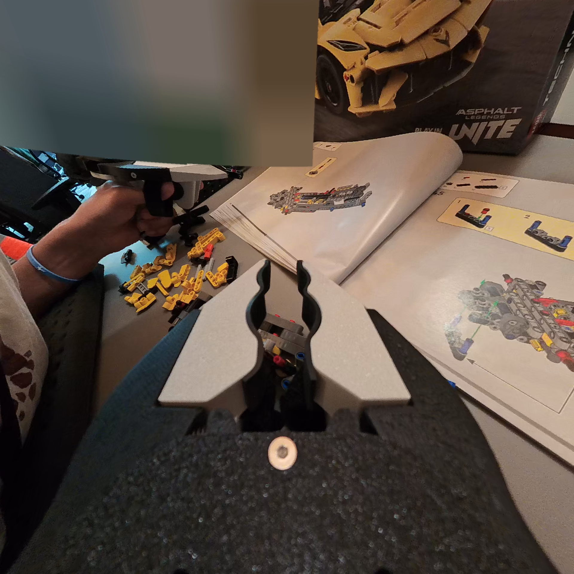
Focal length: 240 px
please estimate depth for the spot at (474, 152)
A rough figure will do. About 0.25 meters
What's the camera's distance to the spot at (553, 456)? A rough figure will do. About 0.11 meters
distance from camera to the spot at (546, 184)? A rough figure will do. About 0.20 meters
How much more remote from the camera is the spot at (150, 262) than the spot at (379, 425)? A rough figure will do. About 0.30 meters
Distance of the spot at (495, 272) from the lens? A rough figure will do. About 0.17 meters
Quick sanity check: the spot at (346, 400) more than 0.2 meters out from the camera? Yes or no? No
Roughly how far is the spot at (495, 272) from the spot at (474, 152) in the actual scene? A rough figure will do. About 0.16 meters
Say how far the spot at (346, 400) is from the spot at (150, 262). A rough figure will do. About 0.37 meters
